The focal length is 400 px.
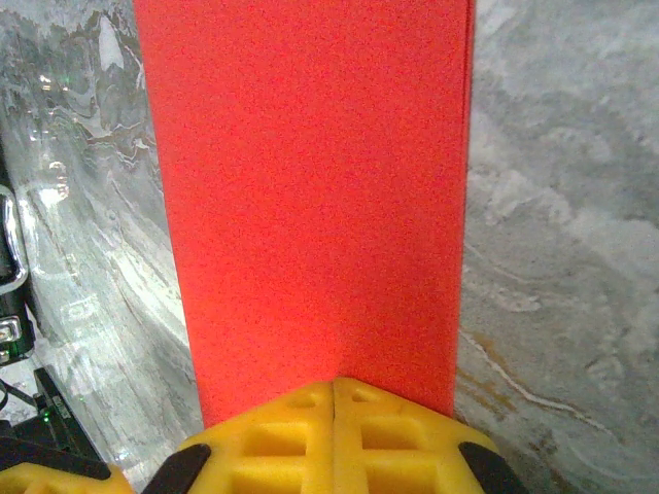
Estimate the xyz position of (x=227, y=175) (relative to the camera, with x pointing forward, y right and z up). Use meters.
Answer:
(0.106, -0.027, 0.019)

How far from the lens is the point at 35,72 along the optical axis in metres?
0.216

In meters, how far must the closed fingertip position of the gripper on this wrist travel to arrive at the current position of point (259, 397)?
0.036

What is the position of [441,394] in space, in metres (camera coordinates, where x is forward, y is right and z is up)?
(0.074, 0.020, -0.027)

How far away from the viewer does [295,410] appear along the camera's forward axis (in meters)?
0.076

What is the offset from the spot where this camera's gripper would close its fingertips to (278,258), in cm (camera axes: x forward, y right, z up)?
(0.5, -1.4, 3.3)

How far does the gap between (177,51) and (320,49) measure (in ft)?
0.181

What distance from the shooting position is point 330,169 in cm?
8.0

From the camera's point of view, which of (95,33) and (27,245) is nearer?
(95,33)

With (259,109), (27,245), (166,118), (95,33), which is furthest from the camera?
(27,245)

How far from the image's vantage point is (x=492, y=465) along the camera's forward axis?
0.057 meters

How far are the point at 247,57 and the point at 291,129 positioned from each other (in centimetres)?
2.1

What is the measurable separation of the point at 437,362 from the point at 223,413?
96 millimetres

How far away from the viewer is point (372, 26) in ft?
0.217

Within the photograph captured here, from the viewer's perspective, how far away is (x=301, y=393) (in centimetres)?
8.3

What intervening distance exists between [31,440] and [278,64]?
462 millimetres

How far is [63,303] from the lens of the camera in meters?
0.302

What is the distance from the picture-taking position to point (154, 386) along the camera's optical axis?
7.55 inches

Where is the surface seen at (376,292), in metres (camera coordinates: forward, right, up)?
(0.079, 0.009, -0.009)

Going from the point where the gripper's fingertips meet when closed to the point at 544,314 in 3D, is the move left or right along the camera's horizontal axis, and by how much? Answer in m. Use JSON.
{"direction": "right", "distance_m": 0.030}

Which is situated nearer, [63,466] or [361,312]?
[361,312]

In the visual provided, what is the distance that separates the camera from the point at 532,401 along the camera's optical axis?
0.205 ft

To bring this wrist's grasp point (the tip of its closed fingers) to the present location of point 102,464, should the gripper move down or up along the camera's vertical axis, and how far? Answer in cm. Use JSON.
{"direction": "down", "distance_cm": 3.7}

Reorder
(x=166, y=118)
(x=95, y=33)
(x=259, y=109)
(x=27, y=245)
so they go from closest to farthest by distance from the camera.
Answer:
(x=259, y=109), (x=166, y=118), (x=95, y=33), (x=27, y=245)

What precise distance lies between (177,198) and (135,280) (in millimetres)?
69

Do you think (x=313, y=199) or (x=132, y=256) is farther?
(x=132, y=256)
